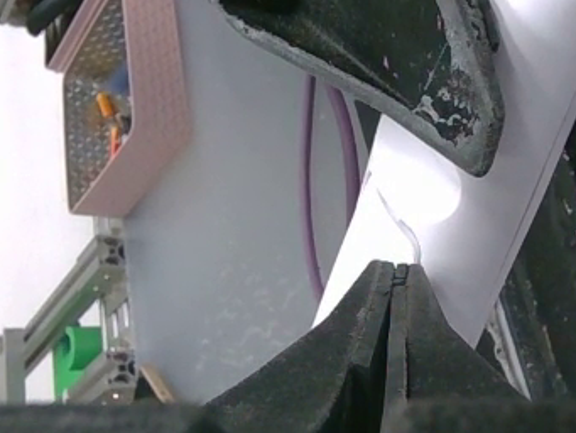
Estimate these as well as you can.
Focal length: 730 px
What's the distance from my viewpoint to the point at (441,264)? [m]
0.144 m
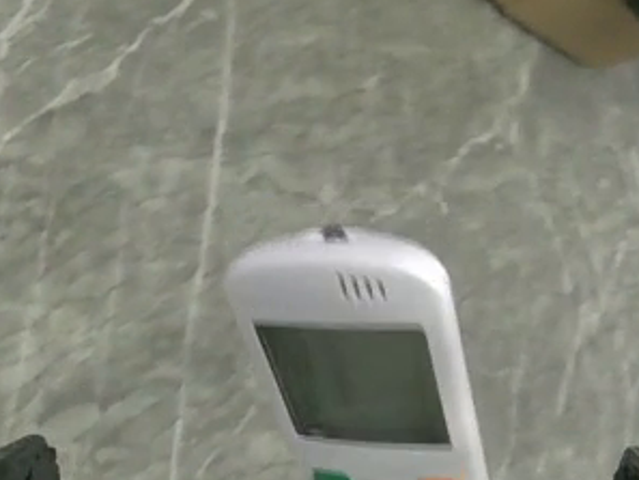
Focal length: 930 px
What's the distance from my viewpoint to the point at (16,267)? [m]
0.390 m
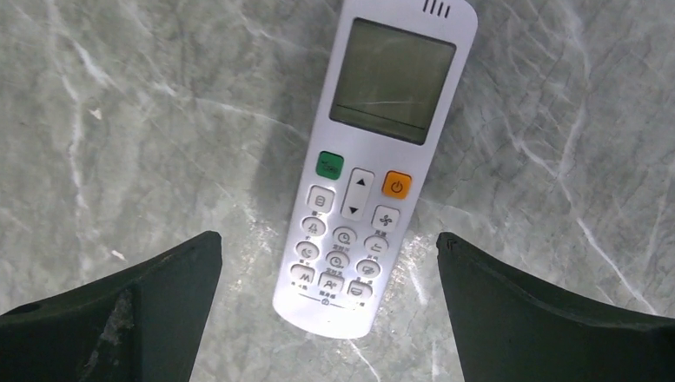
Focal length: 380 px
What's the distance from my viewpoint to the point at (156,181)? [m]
0.178 m
